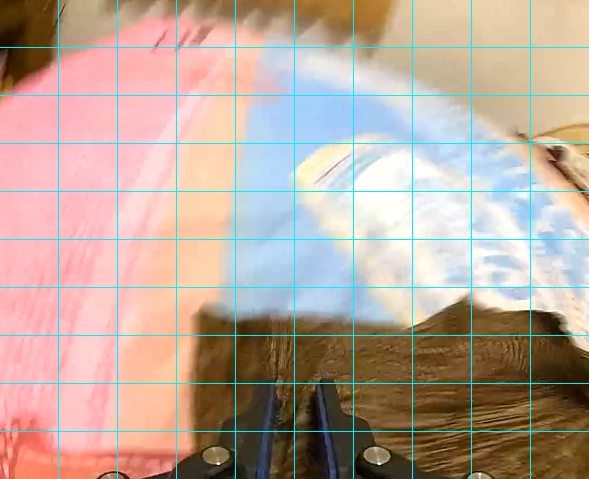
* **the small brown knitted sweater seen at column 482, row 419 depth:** 5.9 in
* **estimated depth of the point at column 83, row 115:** 10.2 in
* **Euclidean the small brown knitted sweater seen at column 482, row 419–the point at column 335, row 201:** 7.3 in
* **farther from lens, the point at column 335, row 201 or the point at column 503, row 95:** the point at column 503, row 95
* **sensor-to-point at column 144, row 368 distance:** 4.8 in
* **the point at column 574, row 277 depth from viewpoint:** 14.0 in
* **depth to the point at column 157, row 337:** 5.3 in
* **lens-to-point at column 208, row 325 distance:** 5.7 in
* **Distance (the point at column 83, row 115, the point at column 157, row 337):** 9.7 in
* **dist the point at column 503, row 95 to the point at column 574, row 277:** 80.9 in
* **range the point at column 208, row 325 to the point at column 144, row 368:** 1.4 in
